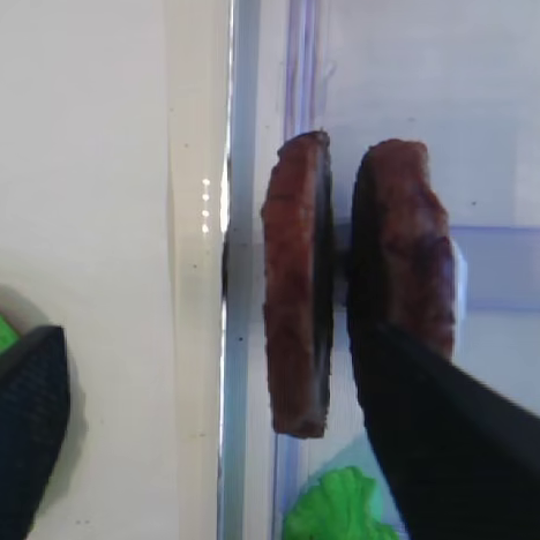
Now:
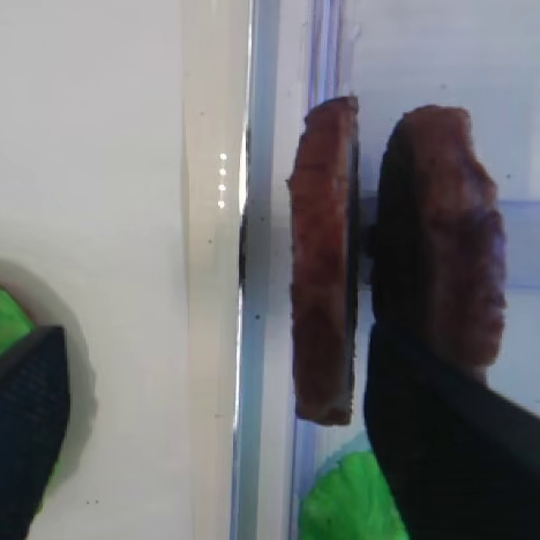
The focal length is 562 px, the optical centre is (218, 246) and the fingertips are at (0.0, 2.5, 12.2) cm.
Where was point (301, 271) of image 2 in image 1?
[272, 293]
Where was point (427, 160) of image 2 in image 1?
[386, 190]
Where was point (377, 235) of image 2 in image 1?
[350, 259]
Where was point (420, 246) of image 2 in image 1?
[380, 269]
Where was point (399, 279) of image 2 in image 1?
[366, 301]
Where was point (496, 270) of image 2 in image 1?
[446, 290]
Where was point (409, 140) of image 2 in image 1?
[372, 171]
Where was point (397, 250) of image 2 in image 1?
[364, 274]
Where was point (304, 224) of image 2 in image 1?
[274, 250]
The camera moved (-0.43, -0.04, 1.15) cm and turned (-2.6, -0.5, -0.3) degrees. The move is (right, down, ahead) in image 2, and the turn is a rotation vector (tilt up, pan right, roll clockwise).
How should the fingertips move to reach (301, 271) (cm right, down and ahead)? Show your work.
In image 1: (272, 293)
Lens distortion: small
Corrected for the turn = (272, 293) rotated by (2.6, 0.5, 0.3) degrees = (277, 268)
Shift in x = 277 - 301 = -24 px
Pixels from centre = 277 - 218 = 59 px
Depth = (focal length * move right - pixels from centre * move ahead) / shift = (562 * (-0.43) - 59 * 1.15) / (-24) = (-241.66 - 67.85) / (-24) = -309.51 / (-24) = 12.9 cm
Right of the camera = (x - centre x) * depth / focal length = (301 - 218) * 12.9 / 562 = 1.9 cm
Down from the camera = (y - centre y) * depth / focal length = (271 - 246) * 12.9 / 562 = 0.6 cm
Offset = (right, down, depth) - fingertips = (1.9, 0.6, 12.9) - (0.0, 2.5, 12.2) = (1.9, -1.9, 0.7) cm
If I closed now, would that point be between the fingertips? maybe
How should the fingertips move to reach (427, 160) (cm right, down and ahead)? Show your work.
In image 1: (386, 190)
Lens distortion: small
Corrected for the turn = (386, 190) rotated by (2.6, 0.5, 0.3) degrees = (393, 165)
Shift in x = 393 - 427 = -34 px
Pixels from centre = 393 - 218 = 175 px
Depth = (focal length * move right - pixels from centre * move ahead) / shift = (562 * (-0.43) - 175 * 1.15) / (-34) = (-241.66 - 201.25) / (-34) = -442.91 / (-34) = 13.0 cm
Right of the camera = (x - centre x) * depth / focal length = (427 - 218) * 13.0 / 562 = 4.8 cm
Down from the camera = (y - centre y) * depth / focal length = (160 - 246) * 13.0 / 562 = -2.0 cm
Offset = (right, down, depth) - fingertips = (4.8, -2.0, 13.0) - (0.0, 2.5, 12.2) = (4.8, -4.5, 0.8) cm
If I closed now, would that point be between the fingertips? no
